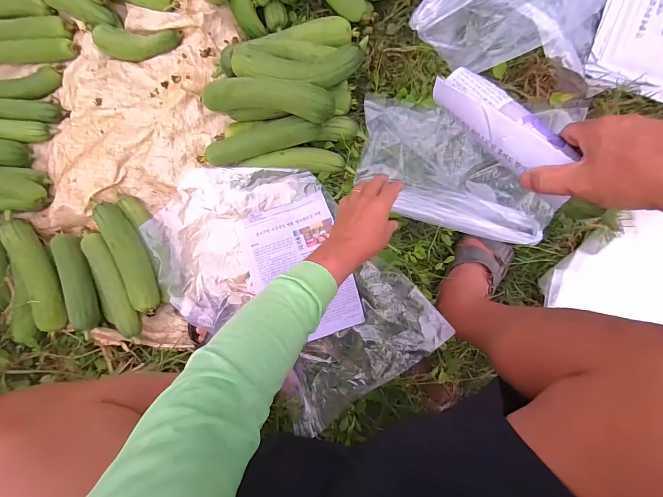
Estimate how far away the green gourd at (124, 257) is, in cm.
67.4
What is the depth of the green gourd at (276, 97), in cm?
59.1
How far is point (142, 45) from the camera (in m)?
0.695
